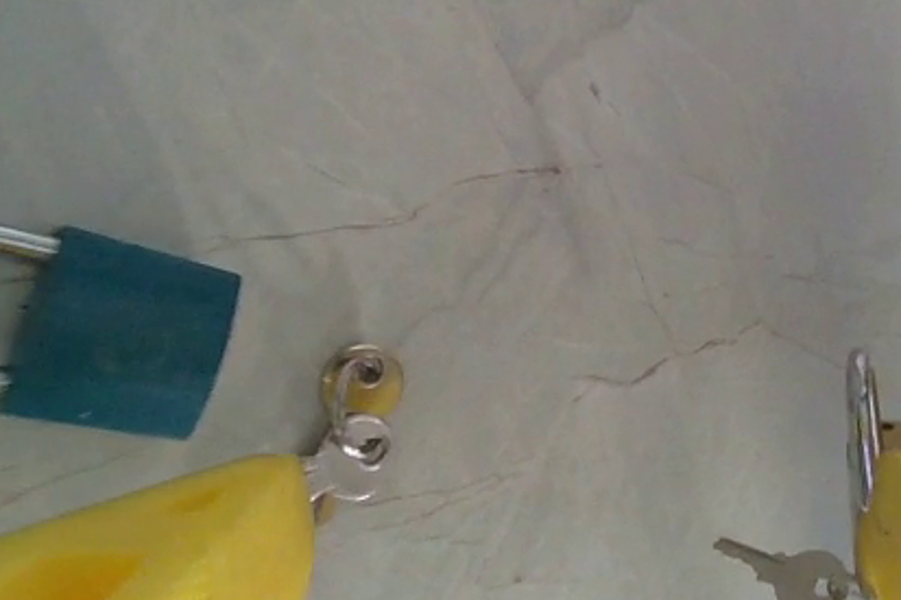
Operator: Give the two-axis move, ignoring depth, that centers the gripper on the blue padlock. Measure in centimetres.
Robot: 6.1 left, 0.4 up
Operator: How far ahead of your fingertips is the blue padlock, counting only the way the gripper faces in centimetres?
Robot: 2.4
